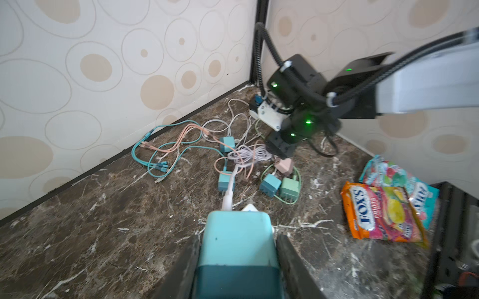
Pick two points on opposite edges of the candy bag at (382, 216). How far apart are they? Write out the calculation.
Actual size ≈ 11.9 cm
Opposite edges: (381, 239), (385, 187)
Size in the image = √((385 − 381)² + (239 − 187)²) = 52 px
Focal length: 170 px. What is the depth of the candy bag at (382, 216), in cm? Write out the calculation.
Distance from the camera = focal length × actual size / size in the image = 170 × 11.9 / 52 = 38.9 cm
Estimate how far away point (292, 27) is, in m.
0.57
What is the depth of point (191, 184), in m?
0.45
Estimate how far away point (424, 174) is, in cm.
50.9
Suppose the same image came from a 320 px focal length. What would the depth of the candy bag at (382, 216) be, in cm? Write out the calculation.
Distance from the camera = focal length × actual size / size in the image = 320 × 11.9 / 52 = 73.2 cm
